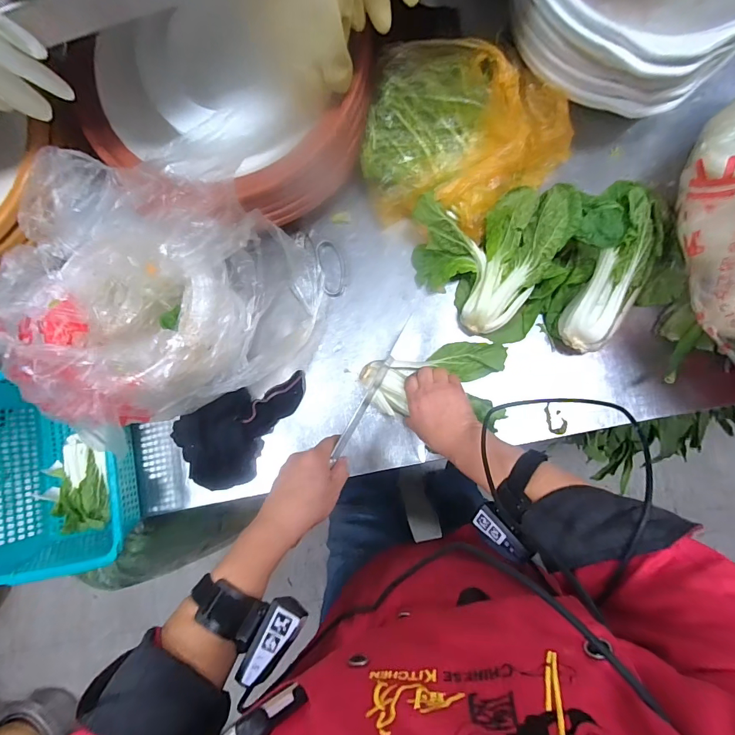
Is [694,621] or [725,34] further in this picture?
[725,34]

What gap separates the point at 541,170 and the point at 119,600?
1925 mm

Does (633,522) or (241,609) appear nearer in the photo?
(633,522)

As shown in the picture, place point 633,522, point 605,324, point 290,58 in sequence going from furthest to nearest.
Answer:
point 605,324 > point 290,58 > point 633,522

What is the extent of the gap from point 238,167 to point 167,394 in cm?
27.5

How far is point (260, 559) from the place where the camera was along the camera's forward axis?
371mm

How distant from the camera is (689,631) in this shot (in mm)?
245

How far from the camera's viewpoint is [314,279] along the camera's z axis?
24.01 inches

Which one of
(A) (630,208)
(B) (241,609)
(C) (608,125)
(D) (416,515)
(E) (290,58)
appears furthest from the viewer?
(D) (416,515)

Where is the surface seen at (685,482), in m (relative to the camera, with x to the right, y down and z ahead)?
(1.025, 0.371, 1.274)

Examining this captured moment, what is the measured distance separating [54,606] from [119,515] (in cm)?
137.7

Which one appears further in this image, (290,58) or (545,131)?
(545,131)

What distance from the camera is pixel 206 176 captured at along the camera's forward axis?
0.408 meters

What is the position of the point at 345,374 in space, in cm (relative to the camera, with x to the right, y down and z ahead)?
(-3.4, 1.0, 60.9)

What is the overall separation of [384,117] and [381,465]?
471 mm

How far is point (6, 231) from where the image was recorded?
52.3cm

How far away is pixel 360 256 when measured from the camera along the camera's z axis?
2.022 feet

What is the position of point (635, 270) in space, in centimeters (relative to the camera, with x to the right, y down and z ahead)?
(33.1, -11.9, 49.0)

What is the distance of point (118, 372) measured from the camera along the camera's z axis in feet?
1.487

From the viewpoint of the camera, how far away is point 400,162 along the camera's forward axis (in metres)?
0.523

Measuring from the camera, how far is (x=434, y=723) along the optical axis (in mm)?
191

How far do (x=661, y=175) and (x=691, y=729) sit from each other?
0.667 metres

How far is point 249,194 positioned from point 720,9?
581 mm
